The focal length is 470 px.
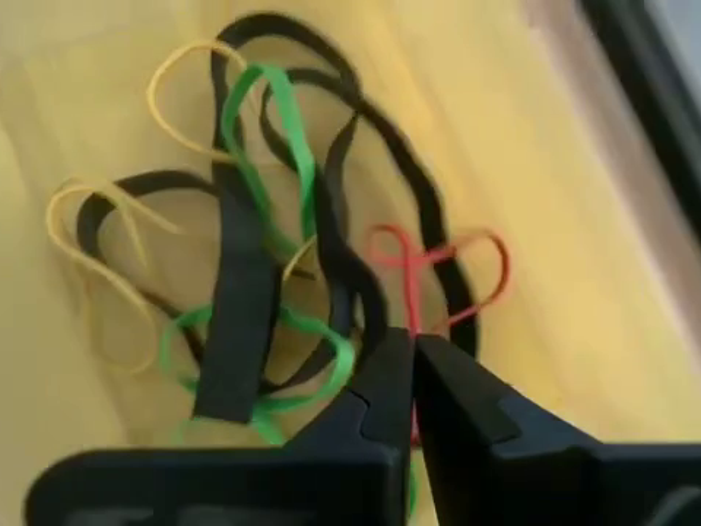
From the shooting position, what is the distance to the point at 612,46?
21.0cm

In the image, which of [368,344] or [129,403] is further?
[129,403]

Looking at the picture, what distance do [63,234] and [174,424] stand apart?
85 mm

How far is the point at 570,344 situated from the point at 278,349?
0.397 feet

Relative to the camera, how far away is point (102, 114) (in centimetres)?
19.5

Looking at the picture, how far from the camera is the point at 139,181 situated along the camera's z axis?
190 millimetres

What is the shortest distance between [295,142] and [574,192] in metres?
0.12

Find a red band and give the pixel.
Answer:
(412,292)

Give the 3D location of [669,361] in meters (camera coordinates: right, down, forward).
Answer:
(0.139, 0.043, 0.197)

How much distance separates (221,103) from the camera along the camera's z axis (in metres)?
0.19

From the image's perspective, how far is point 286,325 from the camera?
0.576ft

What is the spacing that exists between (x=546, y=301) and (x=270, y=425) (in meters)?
0.12

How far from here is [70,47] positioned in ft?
0.65

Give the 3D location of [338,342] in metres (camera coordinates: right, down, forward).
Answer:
(-0.004, 0.025, 0.152)

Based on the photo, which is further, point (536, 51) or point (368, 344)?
point (536, 51)

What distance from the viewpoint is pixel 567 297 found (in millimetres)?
197

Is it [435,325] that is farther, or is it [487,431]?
[435,325]

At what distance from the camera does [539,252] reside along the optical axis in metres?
0.20
